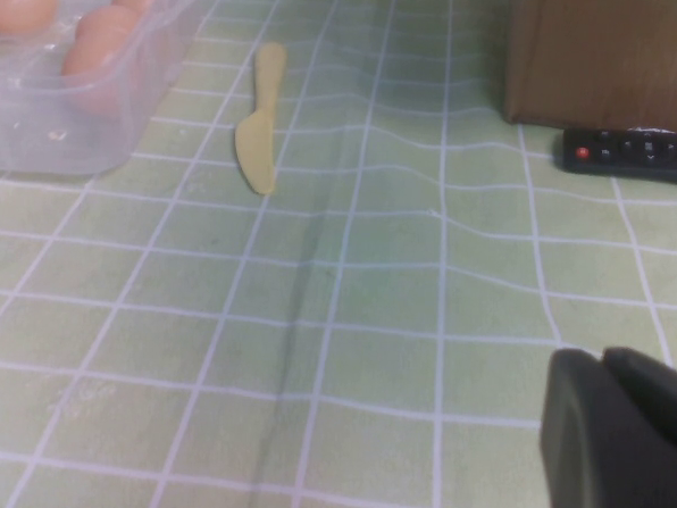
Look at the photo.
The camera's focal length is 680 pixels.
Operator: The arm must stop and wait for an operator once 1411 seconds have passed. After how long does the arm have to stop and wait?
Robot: 1411 seconds
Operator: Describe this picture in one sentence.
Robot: A green table covering with pale grid lines holds a clear plastic container of brown eggs, a tan knife-shaped utensil, a brown box-like object and a black remote, with dark gripper parts at the lower right.
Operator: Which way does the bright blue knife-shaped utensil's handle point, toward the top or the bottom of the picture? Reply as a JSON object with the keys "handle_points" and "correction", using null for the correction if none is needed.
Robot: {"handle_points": "top", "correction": "The knife-shaped utensil is tan, not bright blue."}
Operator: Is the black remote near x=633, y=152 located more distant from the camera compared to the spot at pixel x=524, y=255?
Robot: yes
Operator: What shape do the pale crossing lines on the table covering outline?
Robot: Four-sided, like squares
